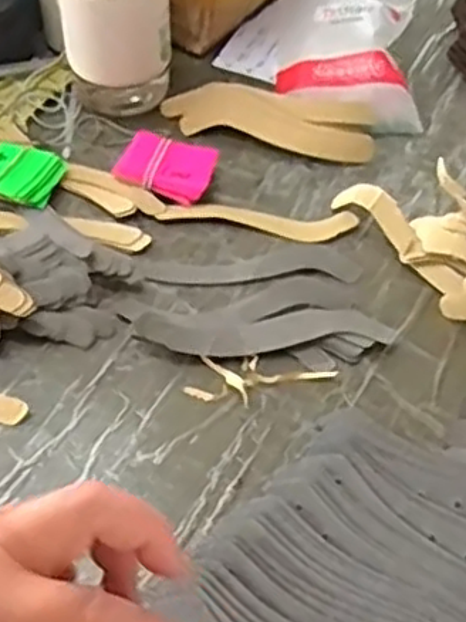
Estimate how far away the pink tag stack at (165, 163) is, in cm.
62.7
